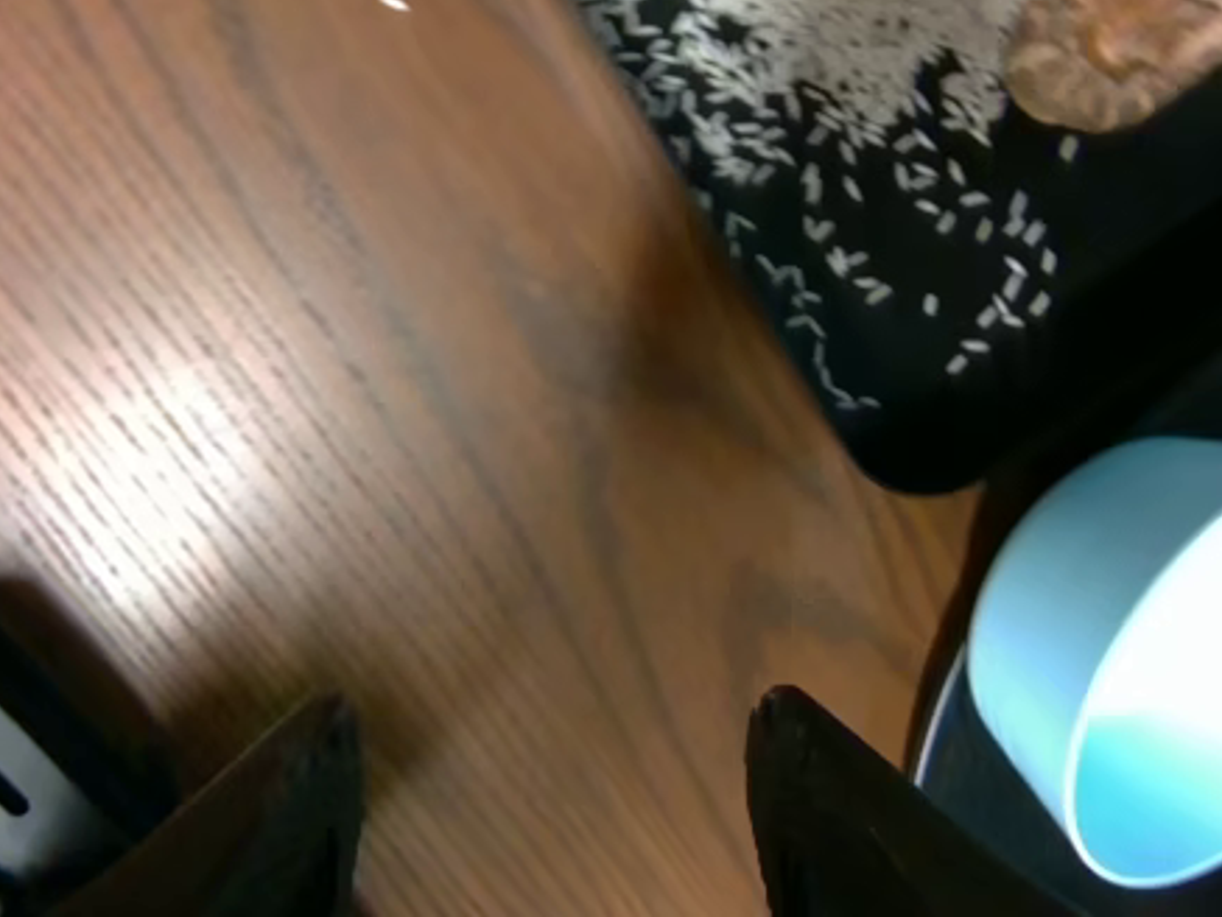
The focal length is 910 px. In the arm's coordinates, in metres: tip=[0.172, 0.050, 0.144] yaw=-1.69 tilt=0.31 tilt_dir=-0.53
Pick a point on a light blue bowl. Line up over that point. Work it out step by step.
Light blue bowl: pixel (1201, 608)
Spot straight below the gripper: (481, 438)
Gap right in the image ≈ 0.211 m
Gap up in the image ≈ -0.050 m
Image right, in the arm's axes = (cos(yaw), sin(yaw)) = (cos(-1.69), sin(-1.69)) = (-0.119, -0.993)
Image up, in the arm's axes = (-sin(yaw), cos(yaw)) = (0.993, -0.119)
Move = gap right × image right + gap up × image up = 0.211 × (-0.119, -0.993) + (-0.050) × (0.993, -0.119) = (-0.075, -0.204) m
New position = tip + move = (0.172, 0.050) + (-0.075, -0.204) = (0.097, -0.154) m
Distance to move = √((-0.075)² + (-0.204)²) = 0.217 m
Lined up before the move (within 0.02 m)? 0.217 ≥ 0.02, so no
